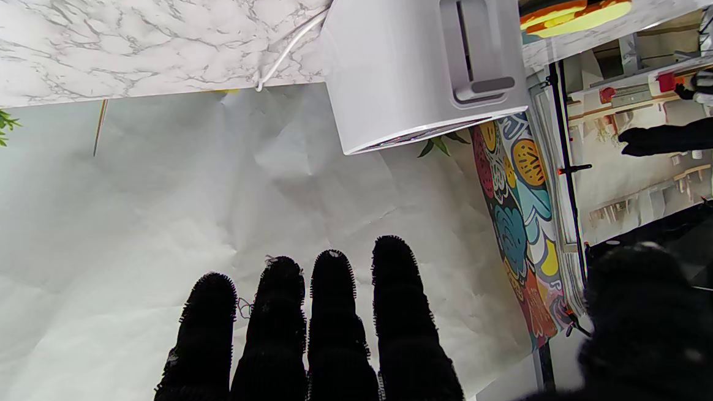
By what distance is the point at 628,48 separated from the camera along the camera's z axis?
2.537 metres

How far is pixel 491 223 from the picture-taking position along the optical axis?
48.71 inches

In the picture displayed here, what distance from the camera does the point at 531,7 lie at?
0.528 metres

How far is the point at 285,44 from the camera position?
456 mm

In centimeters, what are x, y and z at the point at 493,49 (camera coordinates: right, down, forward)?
(11.2, -12.4, 28.2)

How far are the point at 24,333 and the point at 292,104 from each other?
0.795 metres

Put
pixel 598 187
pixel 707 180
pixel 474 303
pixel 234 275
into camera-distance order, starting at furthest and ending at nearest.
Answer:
pixel 707 180, pixel 598 187, pixel 474 303, pixel 234 275

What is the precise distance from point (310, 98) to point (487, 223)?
0.751 metres

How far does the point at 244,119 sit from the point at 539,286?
1.204 m

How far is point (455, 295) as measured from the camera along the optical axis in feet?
3.532

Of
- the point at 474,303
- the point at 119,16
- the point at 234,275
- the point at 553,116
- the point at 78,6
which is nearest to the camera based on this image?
the point at 78,6

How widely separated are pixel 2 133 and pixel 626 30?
132.0 cm

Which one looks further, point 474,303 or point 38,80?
point 474,303

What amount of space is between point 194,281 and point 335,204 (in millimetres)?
431

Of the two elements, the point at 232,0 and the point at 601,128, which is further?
the point at 601,128

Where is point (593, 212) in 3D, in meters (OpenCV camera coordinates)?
(1.717, 0.088, 2.533)

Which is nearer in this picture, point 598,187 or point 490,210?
point 490,210

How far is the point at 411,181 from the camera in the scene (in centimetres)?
108.8

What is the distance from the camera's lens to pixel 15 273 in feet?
1.833

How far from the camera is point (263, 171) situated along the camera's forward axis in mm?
944

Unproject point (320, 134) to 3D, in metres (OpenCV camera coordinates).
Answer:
(-0.111, -0.200, 1.016)

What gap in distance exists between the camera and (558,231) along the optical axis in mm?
1359

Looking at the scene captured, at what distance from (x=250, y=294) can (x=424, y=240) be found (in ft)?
1.769
